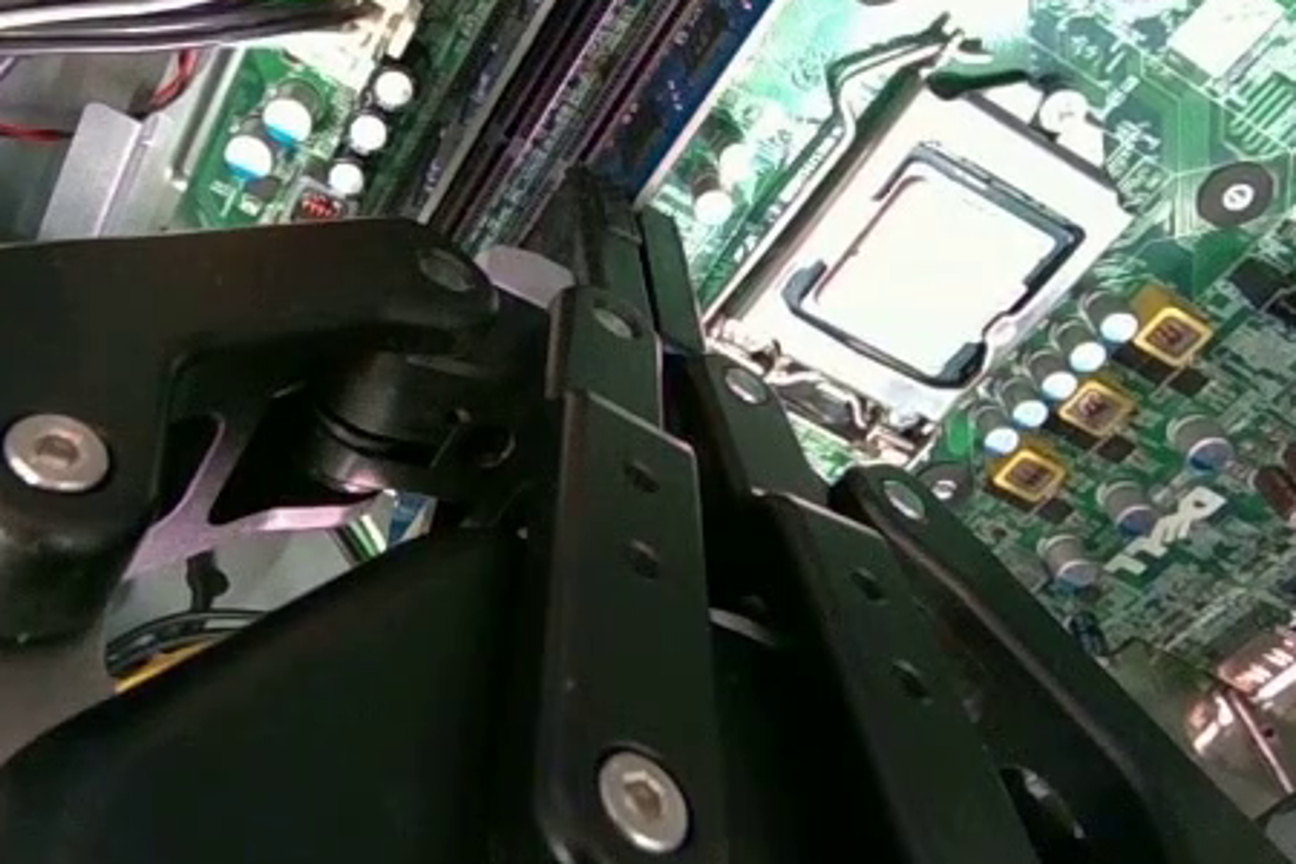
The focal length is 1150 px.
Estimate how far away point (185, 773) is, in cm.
6.2
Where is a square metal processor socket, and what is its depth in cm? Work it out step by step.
Position in the image: (954, 228)
Edge pixels: (829, 382), (1027, 131)
Apparent size = √((1027 − 829)² + (382 − 131)²) = 320 px
Real size ≈ 5.5 cm
Depth = focal length × real size / apparent size = 1150 × 5.5 / 320 = 19.8 cm
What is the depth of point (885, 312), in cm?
20.2
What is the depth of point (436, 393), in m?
0.12
